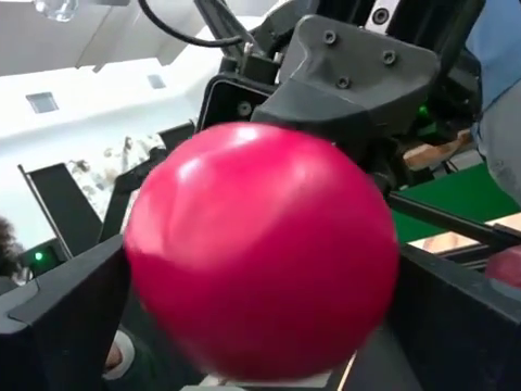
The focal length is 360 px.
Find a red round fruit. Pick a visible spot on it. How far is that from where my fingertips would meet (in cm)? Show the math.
Where the fingertips would meet: at (259, 254), depth ≈ 10.9 cm
Red round fruit: at (262, 246), depth ≈ 7.8 cm
Forward = object depth − fingertip depth = 7.8 − 10.9 = -3.1 cm
Right of the fingertips ≈ -0.3 cm
Down from the fingertips ≈ -0.7 cm
Total distance = √(forward² + right² + down²) = √((-3.1)² + (-0.3)² + (-0.7)²) = 3.2 cm
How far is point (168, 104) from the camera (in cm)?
408.1
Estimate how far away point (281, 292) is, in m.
0.079
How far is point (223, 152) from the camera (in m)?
0.086
